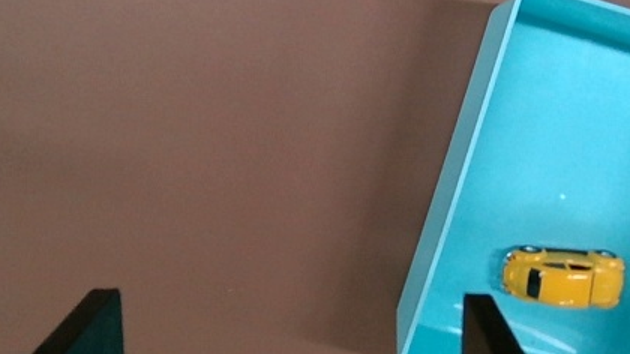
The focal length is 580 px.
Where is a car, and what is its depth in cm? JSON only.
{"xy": [564, 278], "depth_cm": 48.9}
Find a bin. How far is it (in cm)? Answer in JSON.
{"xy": [455, 168], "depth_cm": 44.2}
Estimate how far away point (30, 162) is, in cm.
51.9
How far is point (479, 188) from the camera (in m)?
0.520
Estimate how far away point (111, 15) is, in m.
0.504
